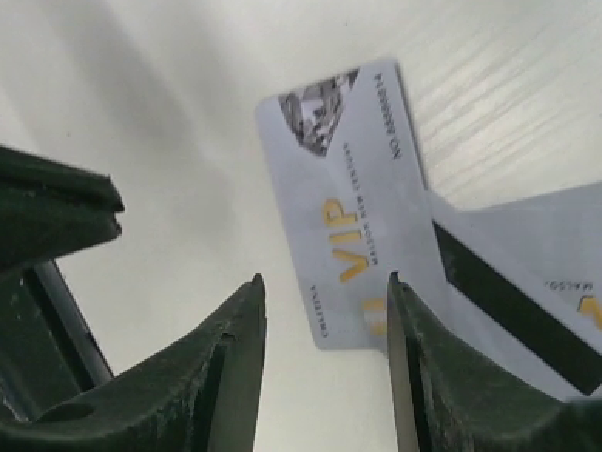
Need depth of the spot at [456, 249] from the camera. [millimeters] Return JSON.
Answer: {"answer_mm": 173}
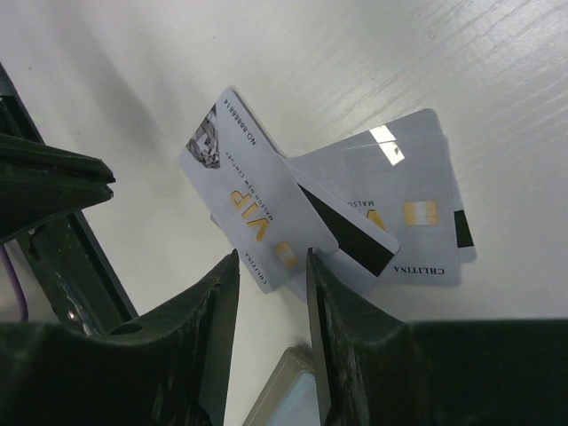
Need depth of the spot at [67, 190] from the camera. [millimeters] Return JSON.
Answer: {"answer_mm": 143}
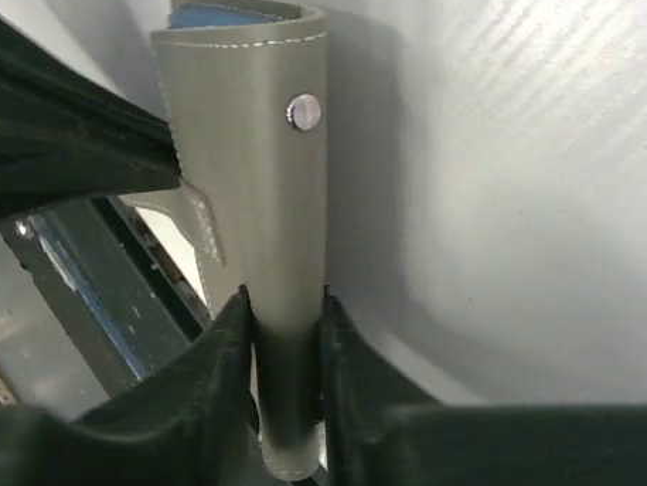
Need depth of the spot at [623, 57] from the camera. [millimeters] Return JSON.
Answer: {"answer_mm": 87}
